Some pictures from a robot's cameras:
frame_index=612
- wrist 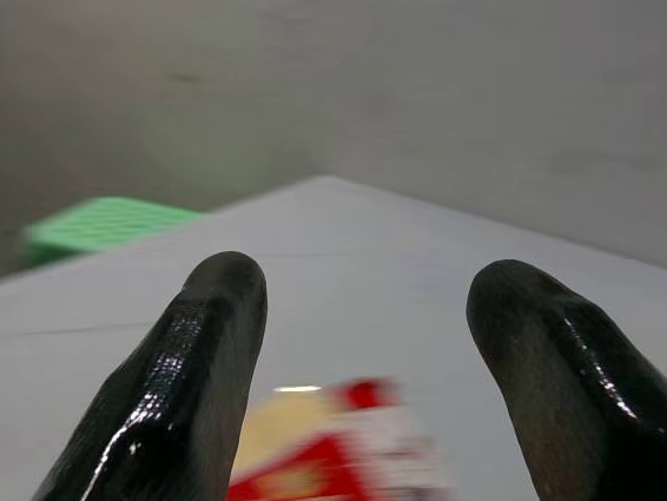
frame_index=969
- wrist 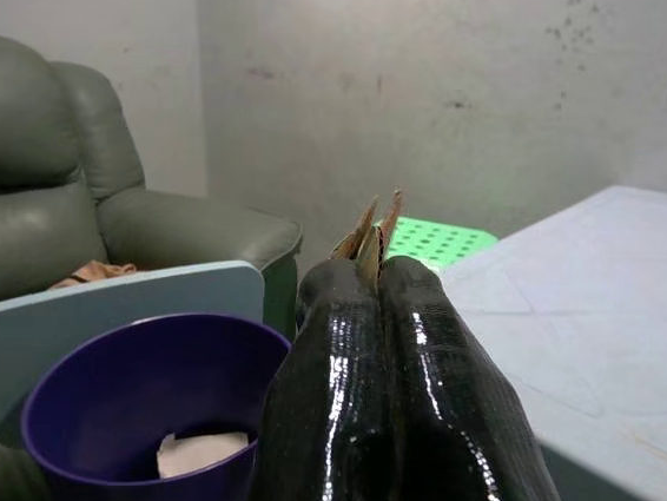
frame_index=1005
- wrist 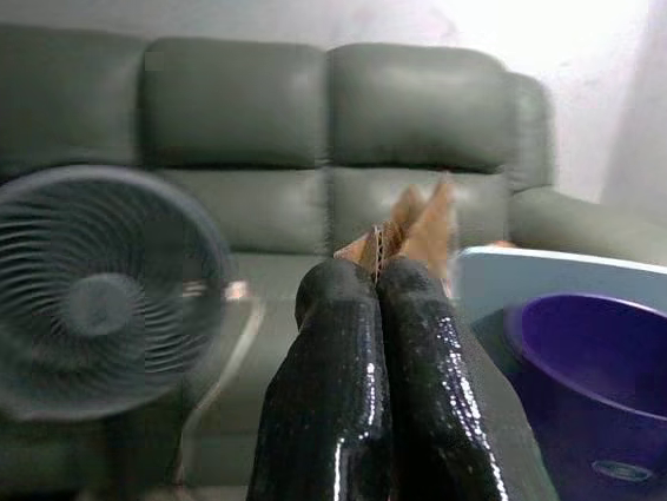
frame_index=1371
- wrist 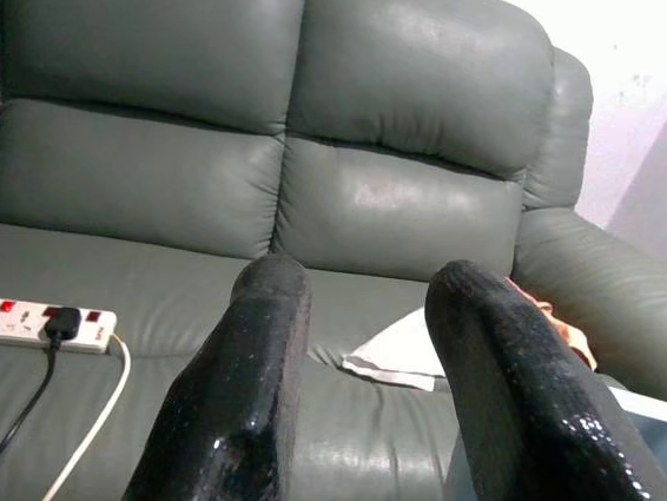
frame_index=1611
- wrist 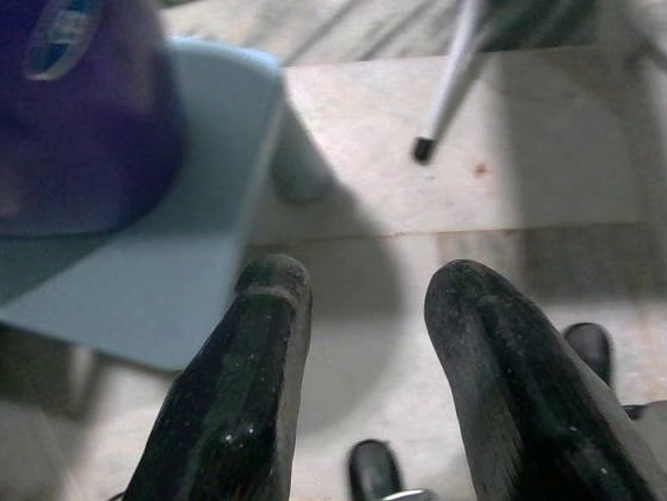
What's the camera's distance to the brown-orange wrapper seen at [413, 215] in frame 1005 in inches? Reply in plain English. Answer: The depth is 5.1 in.
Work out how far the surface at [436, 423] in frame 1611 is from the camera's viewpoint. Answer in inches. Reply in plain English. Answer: The surface at [436, 423] in frame 1611 sits about 24.8 in away.
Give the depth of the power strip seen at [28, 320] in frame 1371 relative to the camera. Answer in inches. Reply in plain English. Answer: The camera is 23.8 in from the power strip seen at [28, 320] in frame 1371.
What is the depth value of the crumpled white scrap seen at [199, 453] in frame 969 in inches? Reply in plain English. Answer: Somewhere near 26.7 in.
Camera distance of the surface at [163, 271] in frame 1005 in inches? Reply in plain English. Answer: Estimated at 19.3 in.
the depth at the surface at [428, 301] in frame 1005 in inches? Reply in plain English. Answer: About 2.9 in.
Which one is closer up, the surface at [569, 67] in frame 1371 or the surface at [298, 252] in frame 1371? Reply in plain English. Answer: The surface at [298, 252] in frame 1371 is closest.
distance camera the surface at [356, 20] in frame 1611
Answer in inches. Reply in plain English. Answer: 30.8 in.
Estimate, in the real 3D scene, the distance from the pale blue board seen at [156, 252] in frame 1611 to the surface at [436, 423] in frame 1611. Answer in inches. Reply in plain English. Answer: Close to 16.8 in.
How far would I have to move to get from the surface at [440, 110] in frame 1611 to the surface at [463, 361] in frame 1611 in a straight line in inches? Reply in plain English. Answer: Roughly 26.1 in in a straight line.
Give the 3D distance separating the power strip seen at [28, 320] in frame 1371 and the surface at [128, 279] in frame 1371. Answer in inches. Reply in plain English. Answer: About 6.6 in apart.
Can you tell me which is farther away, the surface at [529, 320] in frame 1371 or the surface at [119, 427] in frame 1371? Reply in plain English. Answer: It would be the surface at [119, 427] in frame 1371.
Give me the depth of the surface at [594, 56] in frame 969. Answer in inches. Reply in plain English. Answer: About 33.9 in from the camera.
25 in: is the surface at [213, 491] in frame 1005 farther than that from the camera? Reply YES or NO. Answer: YES
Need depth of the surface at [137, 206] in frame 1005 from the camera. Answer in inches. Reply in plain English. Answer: Its depth is about 17.7 in.
